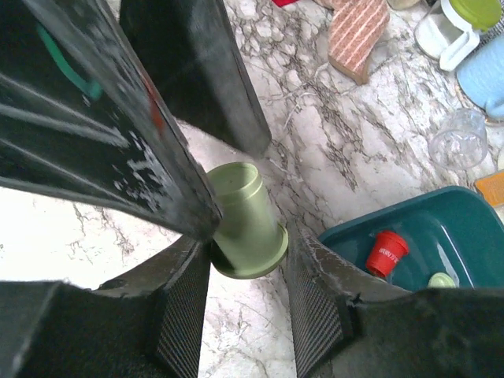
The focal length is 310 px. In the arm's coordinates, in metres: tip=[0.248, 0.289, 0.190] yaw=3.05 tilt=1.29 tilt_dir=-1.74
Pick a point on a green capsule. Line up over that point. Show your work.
Green capsule: pixel (244, 217)
Where the gripper would land: (241, 228)
Gap right in the image ≈ -0.006 m
Gap up in the image ≈ -0.006 m (measured in the arm's xy plane; from this camera angle, the point appears above the landing spot)
Image right, in the arm's axes = (cos(yaw), sin(yaw)) = (cos(3.05), sin(3.05)) = (-0.996, 0.091)
Image up, in the arm's axes = (-sin(yaw), cos(yaw)) = (-0.091, -0.996)
Move = gap right × image right + gap up × image up = -0.006 × (-0.996, 0.091) + (-0.006) × (-0.091, -0.996) = (0.007, 0.005) m
New position = tip + move = (0.248, 0.289) + (0.007, 0.005) = (0.255, 0.294) m
Distance to move = √(0.007² + 0.005²) = 0.009 m
Lined up before moving (within 0.02 m)? 0.009 < 0.02, so yes
